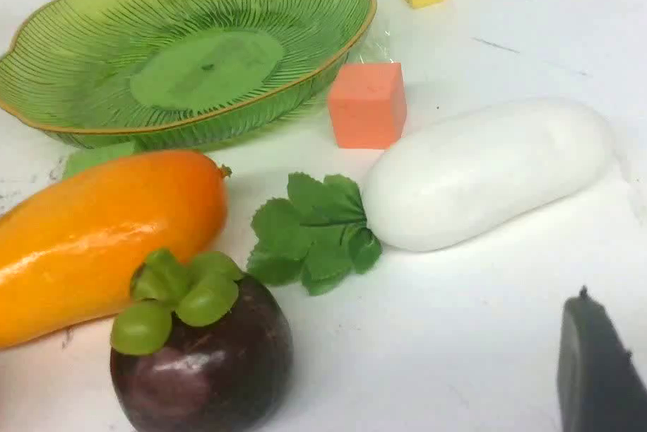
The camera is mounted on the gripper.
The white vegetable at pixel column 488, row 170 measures 5.5 centimeters across.
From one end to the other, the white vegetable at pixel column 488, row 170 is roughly 12.5 centimeters.
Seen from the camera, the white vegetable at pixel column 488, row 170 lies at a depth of 29.0 centimeters.
